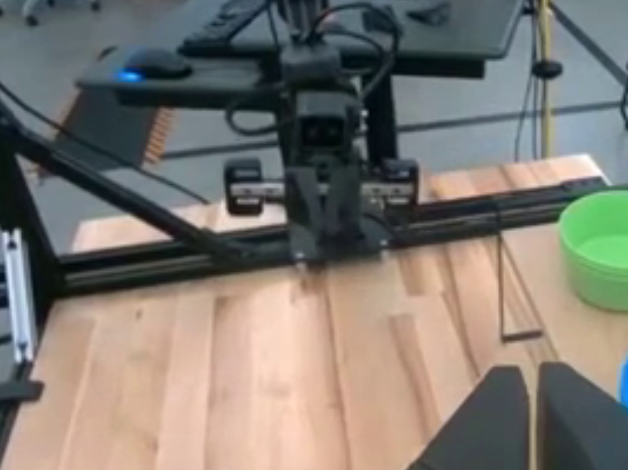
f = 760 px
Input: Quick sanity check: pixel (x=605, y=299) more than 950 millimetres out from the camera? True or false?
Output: False.
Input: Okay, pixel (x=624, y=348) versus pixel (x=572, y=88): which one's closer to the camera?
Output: Pixel (x=624, y=348).
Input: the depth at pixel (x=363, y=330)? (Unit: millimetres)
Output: Approx. 873 millimetres.
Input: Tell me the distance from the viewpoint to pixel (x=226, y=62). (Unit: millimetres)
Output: Approx. 1421 millimetres.
